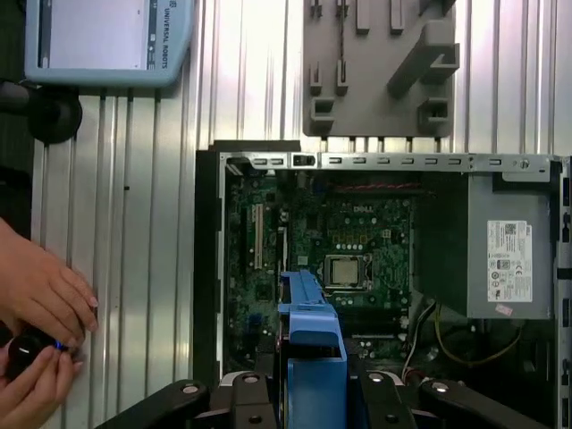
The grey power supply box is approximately 15.4 centimeters in width.
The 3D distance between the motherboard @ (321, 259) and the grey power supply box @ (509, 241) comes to 22.3 centimeters.
